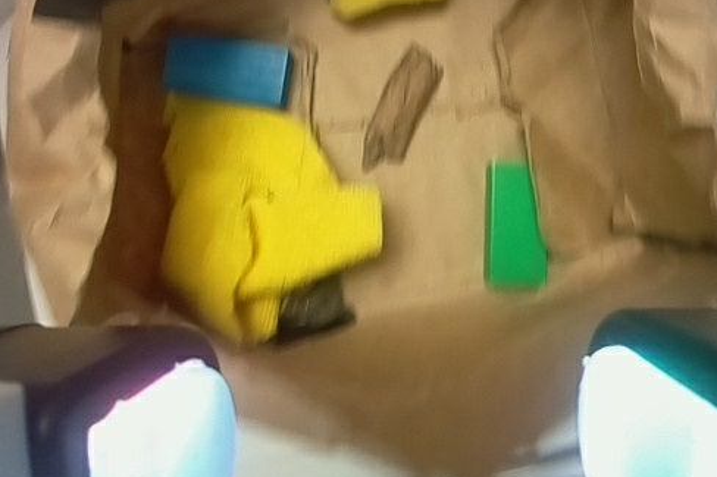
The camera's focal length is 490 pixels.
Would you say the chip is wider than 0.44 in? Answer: Yes
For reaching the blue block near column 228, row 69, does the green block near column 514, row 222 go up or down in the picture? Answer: up
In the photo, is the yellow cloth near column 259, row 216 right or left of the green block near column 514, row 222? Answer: left
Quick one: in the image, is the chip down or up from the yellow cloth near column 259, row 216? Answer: up
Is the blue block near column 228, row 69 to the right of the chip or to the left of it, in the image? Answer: left
